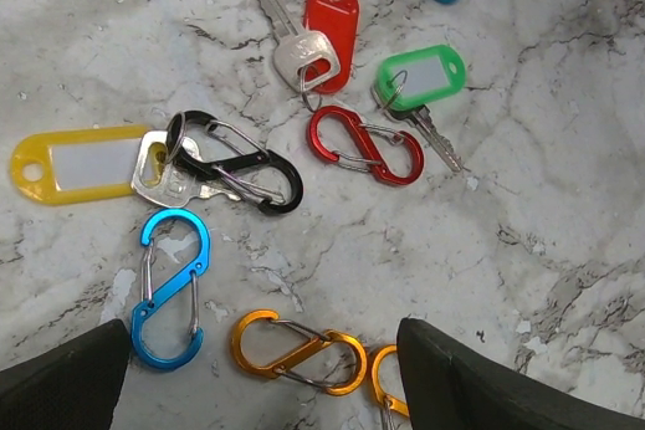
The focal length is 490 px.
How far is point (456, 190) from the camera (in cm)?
20.9
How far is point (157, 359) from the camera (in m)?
0.153
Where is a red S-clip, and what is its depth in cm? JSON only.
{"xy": [362, 132], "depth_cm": 18.7}
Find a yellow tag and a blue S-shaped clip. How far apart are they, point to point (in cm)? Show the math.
Yellow tag: at (86, 164), depth ≈ 15.2 cm
Blue S-shaped clip: at (152, 301), depth ≈ 15.4 cm
Gap in the image plane ≈ 4.7 cm
Depth gap = 15.4 − 15.2 = 0.2 cm
Distance = √(gap in the image plane² + depth gap²) = √(4.7² + 0.2²) = 4.7 cm
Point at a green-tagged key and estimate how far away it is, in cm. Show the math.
Pixel: (423, 76)
Opposite edges: (410, 52), (428, 101)
Size in the image = √((428 − 410)² + (101 − 52)²) = 52 px
True size ≈ 2.2 cm
Depth = focal length × true size / size in the image = 490 × 2.2 / 52 = 20.7 cm
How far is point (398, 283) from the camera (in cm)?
19.2
